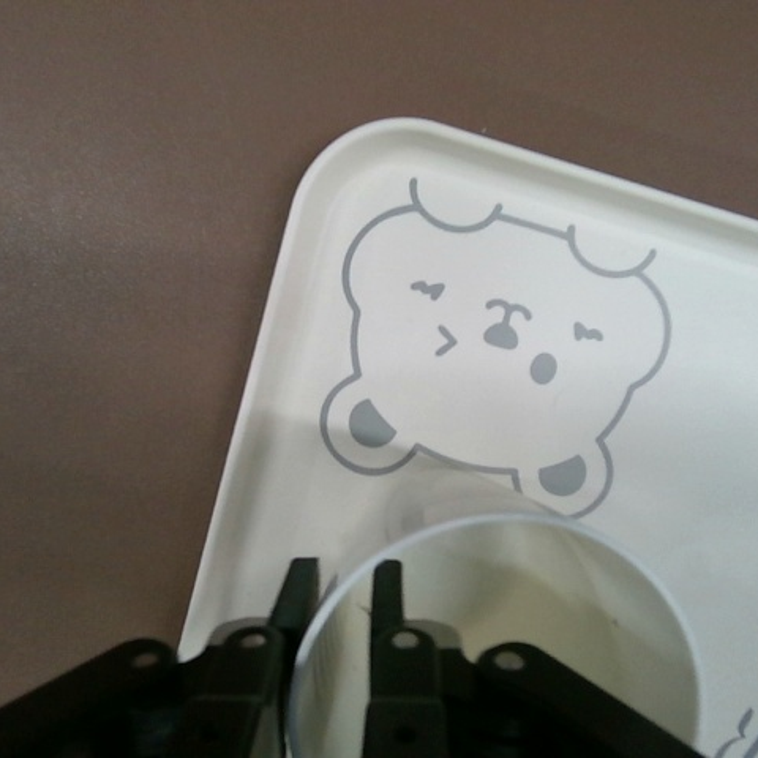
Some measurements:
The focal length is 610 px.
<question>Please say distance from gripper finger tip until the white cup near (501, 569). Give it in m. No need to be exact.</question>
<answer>The distance from the fingertips to the white cup near (501, 569) is 0.05 meters.</answer>
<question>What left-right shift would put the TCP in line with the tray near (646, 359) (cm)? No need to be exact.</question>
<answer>The lateral shift required before the jaws line up with the tray near (646, 359) is 9 centimeters to the right.</answer>
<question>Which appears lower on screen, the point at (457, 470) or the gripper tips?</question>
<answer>In the photo, the gripper tips appear lower than the point at (457, 470).</answer>
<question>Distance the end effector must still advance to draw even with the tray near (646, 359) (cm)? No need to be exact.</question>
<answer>The forward distance from the fingertips along the approach axis to the tray near (646, 359) is 3 centimeters.</answer>
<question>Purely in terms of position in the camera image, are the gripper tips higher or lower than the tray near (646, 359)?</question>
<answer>The gripper tips are lower in the camera image.</answer>
